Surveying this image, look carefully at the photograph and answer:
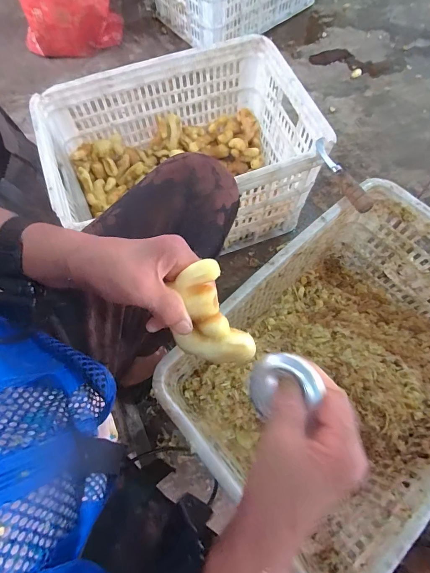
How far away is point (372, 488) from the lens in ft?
1.584

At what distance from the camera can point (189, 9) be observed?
0.984m

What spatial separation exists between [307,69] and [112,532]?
128.5cm

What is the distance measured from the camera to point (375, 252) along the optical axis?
0.657 meters

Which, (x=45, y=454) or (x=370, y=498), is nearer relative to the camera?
(x=45, y=454)

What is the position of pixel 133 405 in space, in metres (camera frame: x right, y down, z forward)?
(-0.178, 0.260, 0.680)

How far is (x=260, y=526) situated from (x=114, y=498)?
0.245 meters

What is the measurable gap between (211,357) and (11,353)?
18.4cm

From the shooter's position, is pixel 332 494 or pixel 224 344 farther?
pixel 224 344

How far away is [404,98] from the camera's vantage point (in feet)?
3.245

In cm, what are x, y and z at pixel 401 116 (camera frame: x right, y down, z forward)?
(57.0, -52.2, 95.6)

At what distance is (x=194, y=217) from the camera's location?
39.8 centimetres

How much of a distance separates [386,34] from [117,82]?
97.8cm

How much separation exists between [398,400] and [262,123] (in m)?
0.699

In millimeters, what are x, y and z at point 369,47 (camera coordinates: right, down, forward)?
(514, -795, 1038)

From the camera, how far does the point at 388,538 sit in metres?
0.370

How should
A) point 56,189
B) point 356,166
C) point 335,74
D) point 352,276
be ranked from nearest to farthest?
1. point 56,189
2. point 352,276
3. point 356,166
4. point 335,74

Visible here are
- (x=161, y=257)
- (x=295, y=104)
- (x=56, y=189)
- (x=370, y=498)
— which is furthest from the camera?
(x=295, y=104)

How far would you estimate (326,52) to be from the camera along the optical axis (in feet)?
3.468

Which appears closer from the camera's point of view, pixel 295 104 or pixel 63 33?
pixel 295 104

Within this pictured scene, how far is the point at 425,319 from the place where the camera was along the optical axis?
2.152ft

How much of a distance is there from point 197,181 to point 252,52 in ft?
1.672

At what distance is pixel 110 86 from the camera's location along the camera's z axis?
658 millimetres
